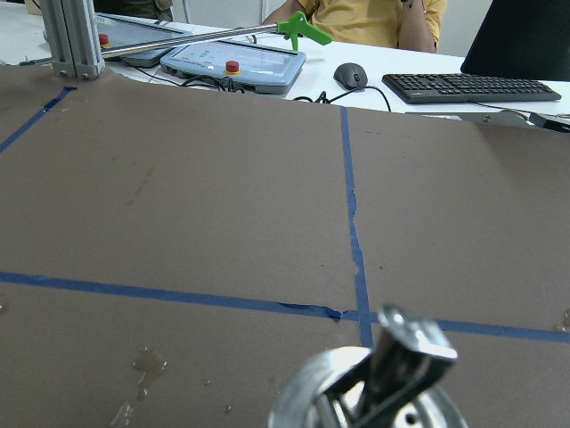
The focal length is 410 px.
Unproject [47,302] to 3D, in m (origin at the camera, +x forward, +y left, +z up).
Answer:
(0.312, 0.181, -0.068)

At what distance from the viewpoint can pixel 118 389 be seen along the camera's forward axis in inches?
10.53

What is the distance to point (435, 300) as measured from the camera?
0.355 meters

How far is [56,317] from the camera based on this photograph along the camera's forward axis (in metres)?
0.303

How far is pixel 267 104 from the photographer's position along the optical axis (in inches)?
24.58

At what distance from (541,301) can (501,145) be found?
0.999 ft

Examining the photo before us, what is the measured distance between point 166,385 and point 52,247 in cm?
17.0

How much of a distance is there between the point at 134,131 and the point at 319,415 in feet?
1.415

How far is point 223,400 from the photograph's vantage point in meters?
0.269

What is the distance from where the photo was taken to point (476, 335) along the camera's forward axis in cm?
33.1

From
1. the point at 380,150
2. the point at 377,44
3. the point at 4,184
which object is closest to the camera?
the point at 4,184

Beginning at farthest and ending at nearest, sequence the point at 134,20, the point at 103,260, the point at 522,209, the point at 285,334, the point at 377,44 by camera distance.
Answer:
the point at 377,44 → the point at 134,20 → the point at 522,209 → the point at 103,260 → the point at 285,334

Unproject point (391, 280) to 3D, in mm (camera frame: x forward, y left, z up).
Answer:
(368, -94, -61)

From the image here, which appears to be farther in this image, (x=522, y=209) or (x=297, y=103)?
(x=297, y=103)

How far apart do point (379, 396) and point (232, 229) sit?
247 millimetres

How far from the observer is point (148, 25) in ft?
3.568

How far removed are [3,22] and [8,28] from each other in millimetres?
57

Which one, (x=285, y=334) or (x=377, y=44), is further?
(x=377, y=44)

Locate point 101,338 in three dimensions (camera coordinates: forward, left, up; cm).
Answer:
(29.4, 13.2, -9.0)

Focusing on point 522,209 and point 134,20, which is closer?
point 522,209

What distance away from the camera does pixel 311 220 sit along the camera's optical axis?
422 millimetres

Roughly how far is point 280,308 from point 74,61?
493mm

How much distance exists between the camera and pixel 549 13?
0.662 metres
